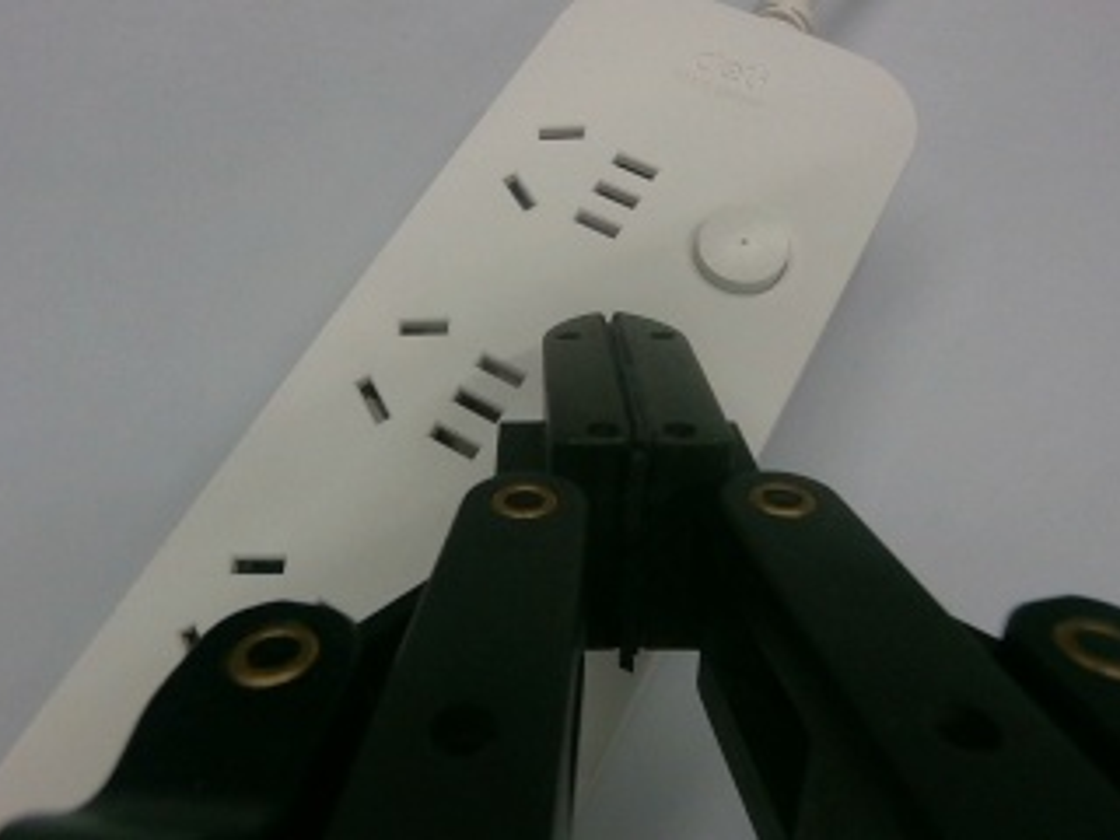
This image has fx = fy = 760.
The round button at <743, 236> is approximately 0.014 m in width.
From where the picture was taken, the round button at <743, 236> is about 0.117 m away.
